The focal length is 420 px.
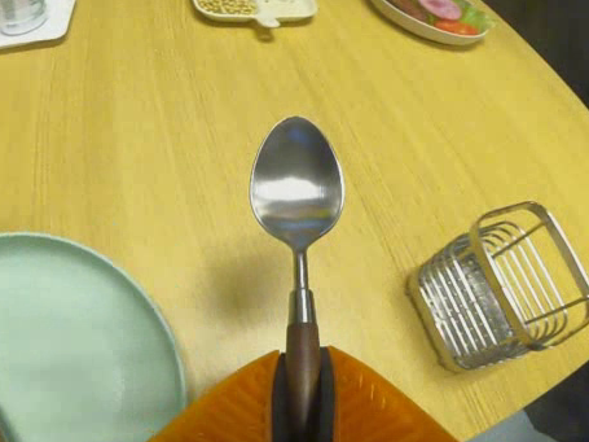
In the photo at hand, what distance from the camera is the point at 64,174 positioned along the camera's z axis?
0.942ft

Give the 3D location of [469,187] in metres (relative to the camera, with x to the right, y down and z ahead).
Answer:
(0.172, -0.035, 0.386)

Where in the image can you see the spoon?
[297,193]

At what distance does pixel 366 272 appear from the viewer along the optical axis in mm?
312

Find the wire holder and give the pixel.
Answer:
(502, 284)

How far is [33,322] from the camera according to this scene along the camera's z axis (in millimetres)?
221

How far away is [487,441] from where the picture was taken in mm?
1117

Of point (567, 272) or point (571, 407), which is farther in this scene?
point (571, 407)

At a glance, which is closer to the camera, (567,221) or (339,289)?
(339,289)

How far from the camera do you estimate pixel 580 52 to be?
64.5 centimetres

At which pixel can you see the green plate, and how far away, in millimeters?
(79, 316), 232 millimeters

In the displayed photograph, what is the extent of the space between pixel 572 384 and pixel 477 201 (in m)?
1.351

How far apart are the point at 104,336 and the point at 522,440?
5.086 feet

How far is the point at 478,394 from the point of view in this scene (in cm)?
27.3

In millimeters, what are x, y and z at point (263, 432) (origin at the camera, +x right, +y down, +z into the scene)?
(-8, 63, 94)

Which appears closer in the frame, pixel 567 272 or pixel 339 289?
pixel 339 289

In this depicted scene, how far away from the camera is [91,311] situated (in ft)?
0.769

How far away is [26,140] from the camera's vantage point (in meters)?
0.290

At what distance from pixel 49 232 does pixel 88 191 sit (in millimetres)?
48

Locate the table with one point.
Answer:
(144, 122)

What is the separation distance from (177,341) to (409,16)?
20.90 inches
